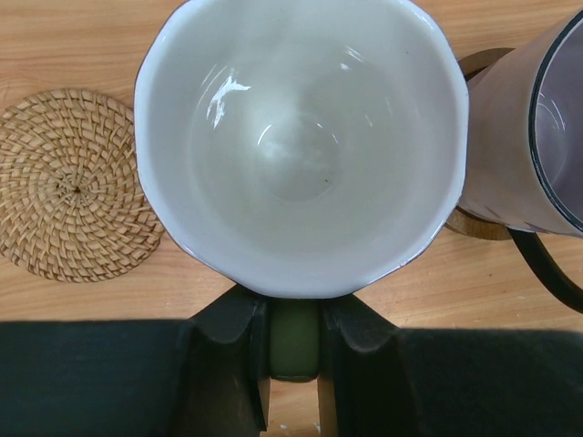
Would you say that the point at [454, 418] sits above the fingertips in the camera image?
No.
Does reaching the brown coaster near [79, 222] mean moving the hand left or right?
Left.
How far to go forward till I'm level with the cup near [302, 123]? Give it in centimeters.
2.0 cm.
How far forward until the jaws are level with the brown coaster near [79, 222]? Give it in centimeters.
4.2 cm.
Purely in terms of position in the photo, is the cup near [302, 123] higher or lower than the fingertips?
Higher.
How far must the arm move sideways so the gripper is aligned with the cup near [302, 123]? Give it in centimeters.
0.2 cm right.
